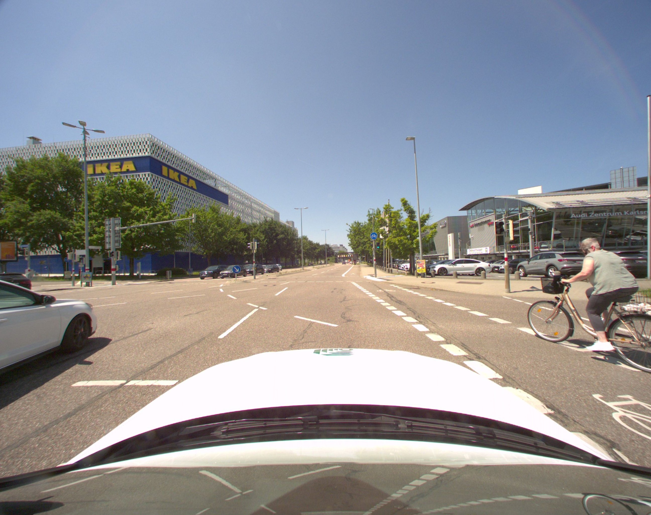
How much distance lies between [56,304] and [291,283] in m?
12.6

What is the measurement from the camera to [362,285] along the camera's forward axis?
1458 centimetres

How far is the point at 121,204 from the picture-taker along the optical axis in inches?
1355

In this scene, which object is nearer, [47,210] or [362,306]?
[362,306]

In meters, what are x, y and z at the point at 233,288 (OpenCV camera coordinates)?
(-5.61, 1.86, 14.20)

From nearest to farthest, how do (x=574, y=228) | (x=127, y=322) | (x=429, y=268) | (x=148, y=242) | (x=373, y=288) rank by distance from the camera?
(x=127, y=322) → (x=373, y=288) → (x=429, y=268) → (x=148, y=242) → (x=574, y=228)

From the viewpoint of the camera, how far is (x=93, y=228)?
32450 mm

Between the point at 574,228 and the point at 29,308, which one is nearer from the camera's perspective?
the point at 29,308

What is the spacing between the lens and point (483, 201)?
43.1 metres

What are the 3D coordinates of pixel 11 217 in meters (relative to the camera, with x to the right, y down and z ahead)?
(-49.43, -5.92, 37.75)

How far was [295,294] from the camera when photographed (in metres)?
11.1

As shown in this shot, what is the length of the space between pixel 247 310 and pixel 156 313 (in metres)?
2.79

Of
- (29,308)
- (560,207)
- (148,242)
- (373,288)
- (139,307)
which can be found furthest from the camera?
(148,242)

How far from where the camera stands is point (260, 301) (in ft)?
30.5

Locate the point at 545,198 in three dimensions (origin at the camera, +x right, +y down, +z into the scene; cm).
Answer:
(2736, -719, 3094)

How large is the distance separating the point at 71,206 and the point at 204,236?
18085 mm

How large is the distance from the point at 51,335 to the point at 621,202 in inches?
1669

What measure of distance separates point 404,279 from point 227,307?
12161mm

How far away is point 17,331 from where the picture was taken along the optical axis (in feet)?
10.4

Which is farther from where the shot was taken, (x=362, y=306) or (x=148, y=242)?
(x=148, y=242)

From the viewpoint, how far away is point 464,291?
1102 cm

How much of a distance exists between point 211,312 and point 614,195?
148 feet

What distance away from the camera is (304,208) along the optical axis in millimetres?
39949
